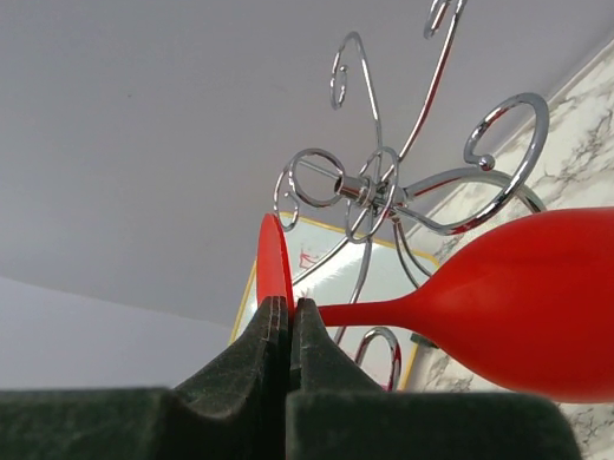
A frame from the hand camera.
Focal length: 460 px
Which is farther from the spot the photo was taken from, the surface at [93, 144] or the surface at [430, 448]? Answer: The surface at [93, 144] is further.
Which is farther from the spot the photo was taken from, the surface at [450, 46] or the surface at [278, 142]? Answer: The surface at [278, 142] is further.
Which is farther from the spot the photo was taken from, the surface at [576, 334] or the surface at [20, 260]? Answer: The surface at [20, 260] is further.
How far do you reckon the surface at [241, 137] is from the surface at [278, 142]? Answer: Straight line: 5.2 cm.
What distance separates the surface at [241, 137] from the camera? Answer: Depth: 65.9 cm.
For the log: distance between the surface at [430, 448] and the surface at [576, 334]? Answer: I get 14.3 cm.
